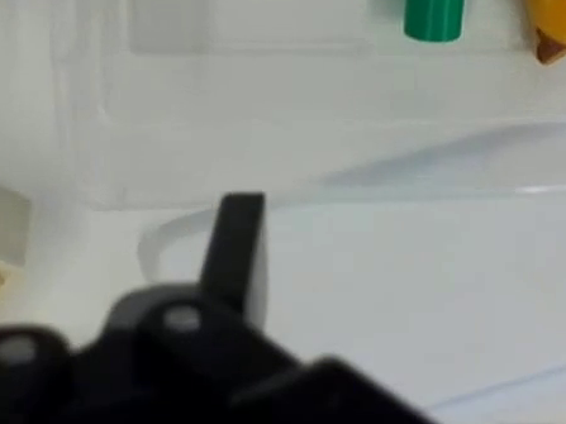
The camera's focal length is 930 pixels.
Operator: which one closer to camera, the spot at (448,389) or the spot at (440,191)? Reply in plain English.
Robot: It looks like the spot at (440,191) is nearer.
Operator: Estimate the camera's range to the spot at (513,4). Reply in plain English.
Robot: 48.9 centimetres from the camera.
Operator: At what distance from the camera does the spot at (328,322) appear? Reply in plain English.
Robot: 57.6 centimetres, roughly.
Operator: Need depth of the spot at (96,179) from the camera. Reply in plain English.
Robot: About 50.6 centimetres from the camera.
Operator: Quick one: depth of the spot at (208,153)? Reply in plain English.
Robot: It's 50.9 centimetres away.
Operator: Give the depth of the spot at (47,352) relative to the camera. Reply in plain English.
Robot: Depth: 11.1 centimetres.
